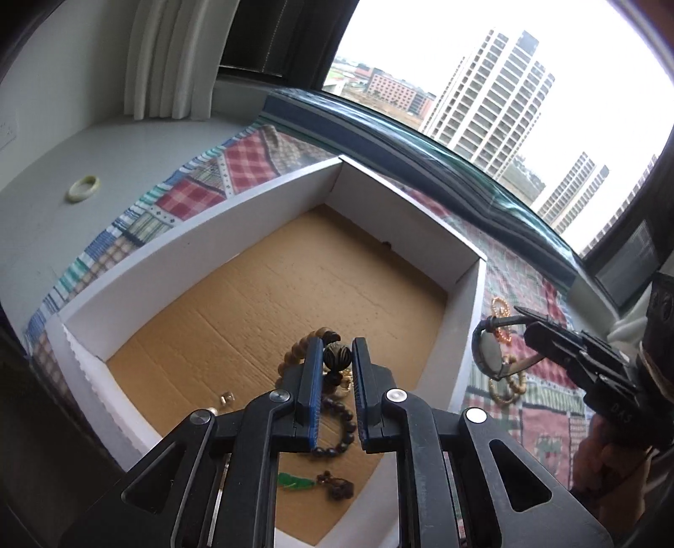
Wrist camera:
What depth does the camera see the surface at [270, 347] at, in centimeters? It's about 27.2 centimeters away.
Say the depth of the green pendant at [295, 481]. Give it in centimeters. 18.9 centimeters or so.
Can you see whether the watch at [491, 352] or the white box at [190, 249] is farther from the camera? Looks like the white box.
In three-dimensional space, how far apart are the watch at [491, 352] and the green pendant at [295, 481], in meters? My estimate is 0.213 meters.
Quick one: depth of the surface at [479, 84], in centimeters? Its depth is about 51.5 centimeters.
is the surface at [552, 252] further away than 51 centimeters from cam Yes.
